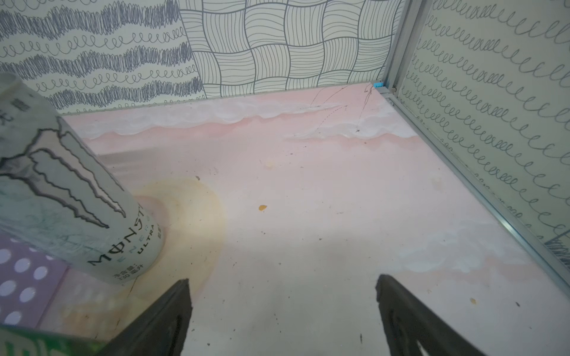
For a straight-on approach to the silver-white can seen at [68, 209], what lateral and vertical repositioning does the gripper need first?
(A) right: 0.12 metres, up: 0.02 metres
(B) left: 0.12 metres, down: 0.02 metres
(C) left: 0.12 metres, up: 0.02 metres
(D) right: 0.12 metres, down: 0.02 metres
(C) left: 0.12 metres, up: 0.02 metres

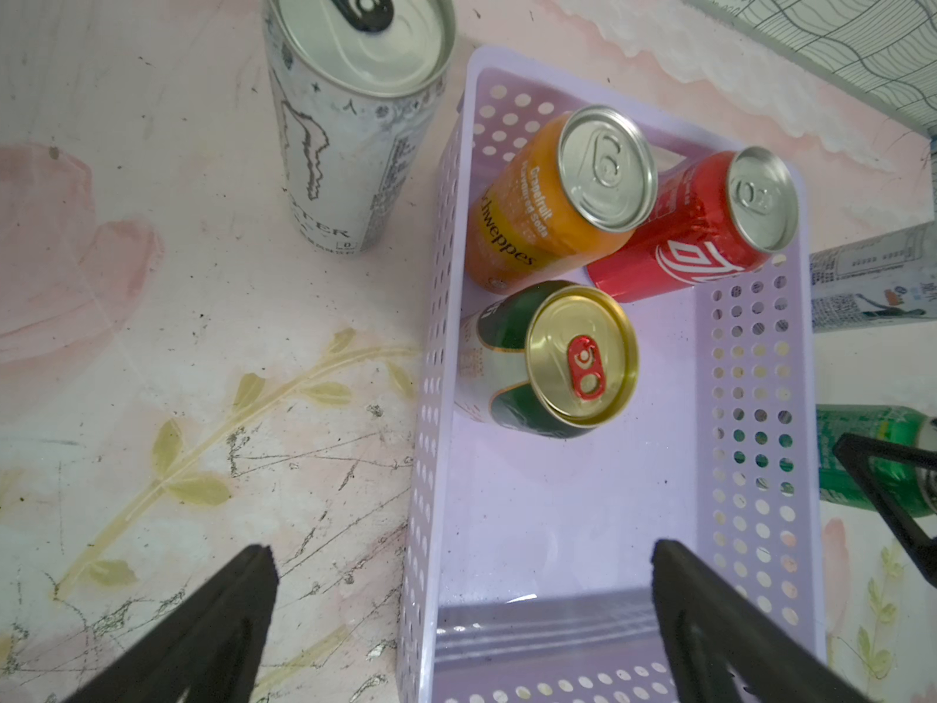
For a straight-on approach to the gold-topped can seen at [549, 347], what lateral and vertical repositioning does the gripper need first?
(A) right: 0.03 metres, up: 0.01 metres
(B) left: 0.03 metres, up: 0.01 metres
(A) right: 0.03 metres, up: 0.01 metres

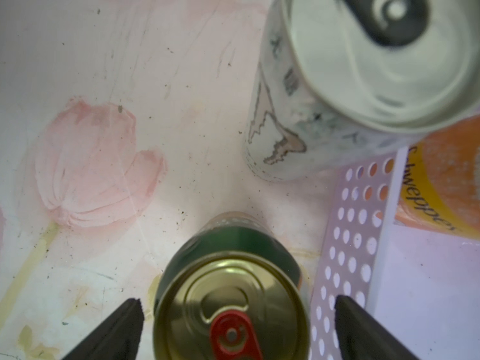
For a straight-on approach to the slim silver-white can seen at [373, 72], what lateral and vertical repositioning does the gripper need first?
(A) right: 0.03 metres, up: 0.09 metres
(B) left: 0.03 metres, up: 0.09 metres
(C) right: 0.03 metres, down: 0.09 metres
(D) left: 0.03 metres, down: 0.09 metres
(A) right: 0.03 metres, up: 0.09 metres

